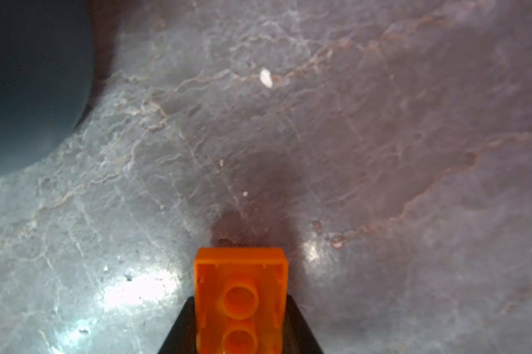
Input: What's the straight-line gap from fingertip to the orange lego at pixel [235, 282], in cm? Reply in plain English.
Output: Distance from the claw tips to the orange lego at pixel [235, 282] is estimated at 2.6 centimetres.
